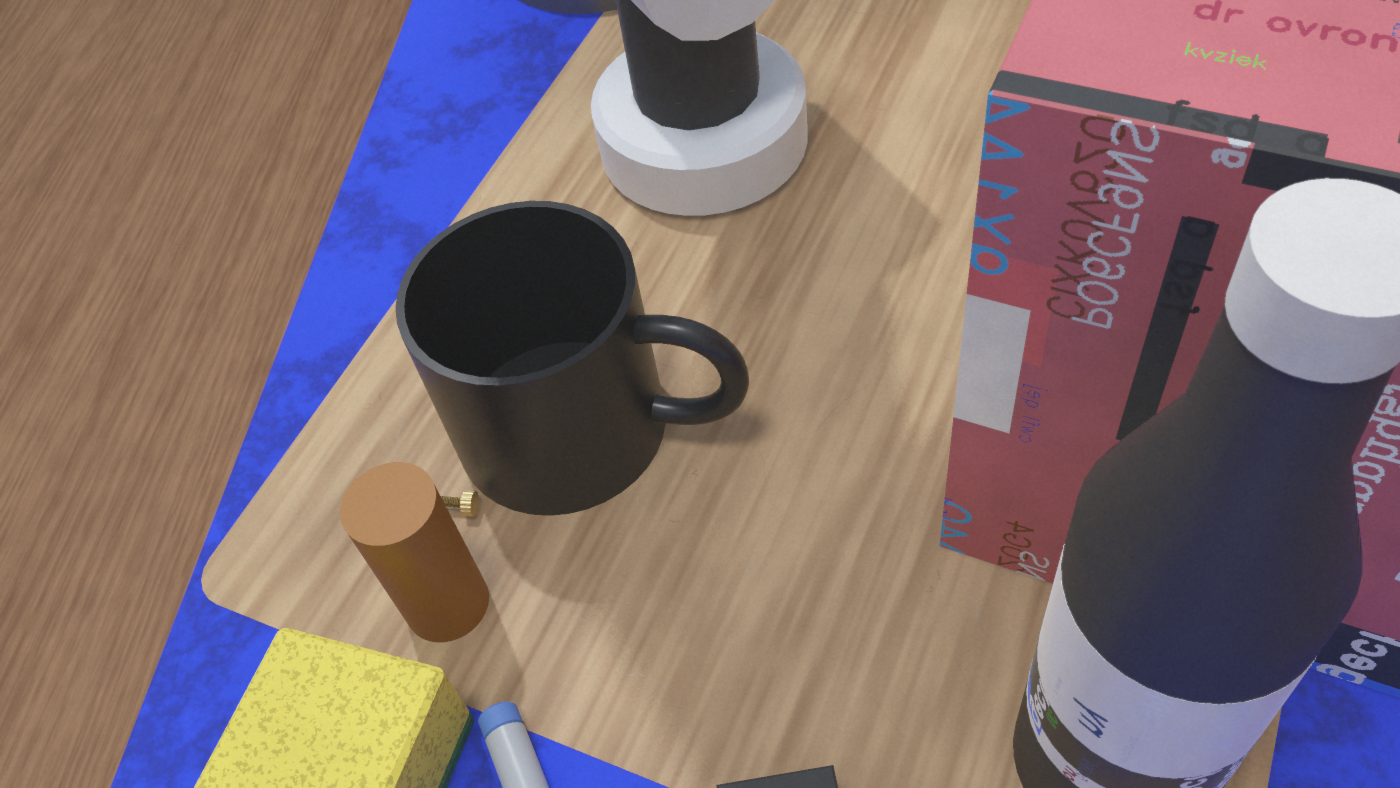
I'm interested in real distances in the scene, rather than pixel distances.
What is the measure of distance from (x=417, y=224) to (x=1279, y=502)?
1.350ft

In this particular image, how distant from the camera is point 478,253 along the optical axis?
44.8 centimetres

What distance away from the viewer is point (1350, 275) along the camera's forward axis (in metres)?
0.194

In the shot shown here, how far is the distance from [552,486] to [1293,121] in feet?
0.886

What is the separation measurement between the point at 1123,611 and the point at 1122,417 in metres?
0.086

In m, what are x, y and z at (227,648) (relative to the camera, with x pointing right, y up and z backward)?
(-0.168, -0.090, -0.437)

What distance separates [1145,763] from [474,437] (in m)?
0.234

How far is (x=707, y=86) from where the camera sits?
1.648ft

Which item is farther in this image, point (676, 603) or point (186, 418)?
point (186, 418)

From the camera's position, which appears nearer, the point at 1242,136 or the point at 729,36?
the point at 1242,136

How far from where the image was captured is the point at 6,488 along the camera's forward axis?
162.7 centimetres

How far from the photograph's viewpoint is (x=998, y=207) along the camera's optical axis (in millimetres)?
294

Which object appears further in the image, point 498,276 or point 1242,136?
point 498,276

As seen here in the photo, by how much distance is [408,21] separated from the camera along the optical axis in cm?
64.4

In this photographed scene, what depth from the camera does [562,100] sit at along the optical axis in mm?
594

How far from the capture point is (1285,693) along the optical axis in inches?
11.02

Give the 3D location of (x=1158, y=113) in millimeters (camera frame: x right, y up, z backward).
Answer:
(96, 59, -259)
